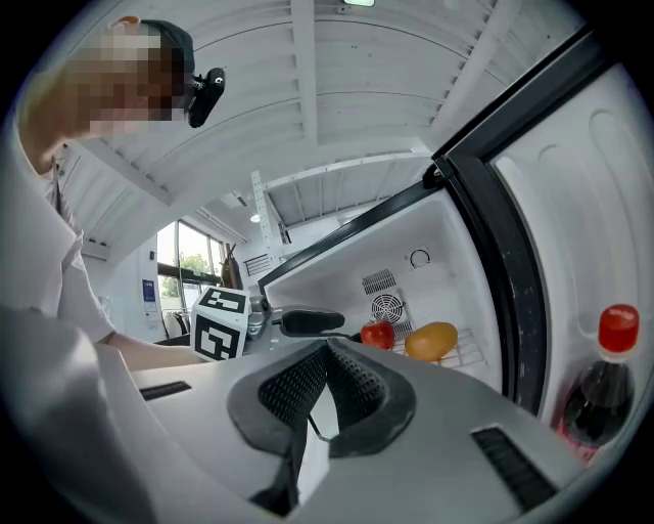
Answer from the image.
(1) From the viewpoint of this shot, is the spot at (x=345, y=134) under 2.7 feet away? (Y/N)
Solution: N
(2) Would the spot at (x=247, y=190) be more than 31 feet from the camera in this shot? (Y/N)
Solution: N
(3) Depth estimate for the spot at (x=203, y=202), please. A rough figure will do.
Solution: approximately 5 feet
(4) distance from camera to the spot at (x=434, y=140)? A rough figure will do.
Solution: approximately 5 feet
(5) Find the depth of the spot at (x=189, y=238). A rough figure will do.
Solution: approximately 13 feet
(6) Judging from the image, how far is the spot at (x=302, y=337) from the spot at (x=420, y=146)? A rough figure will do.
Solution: approximately 8 feet
